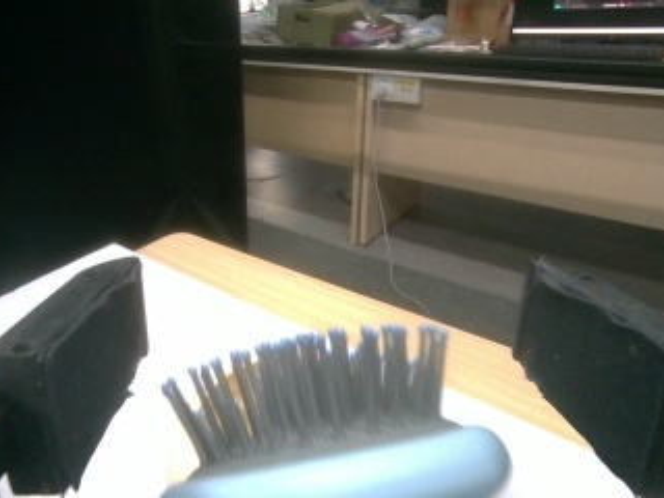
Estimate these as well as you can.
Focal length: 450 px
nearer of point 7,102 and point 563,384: point 563,384
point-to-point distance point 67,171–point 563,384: 1.369 meters
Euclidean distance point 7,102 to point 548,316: 1.301 meters
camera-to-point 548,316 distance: 0.089 meters
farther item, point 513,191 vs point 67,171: point 513,191
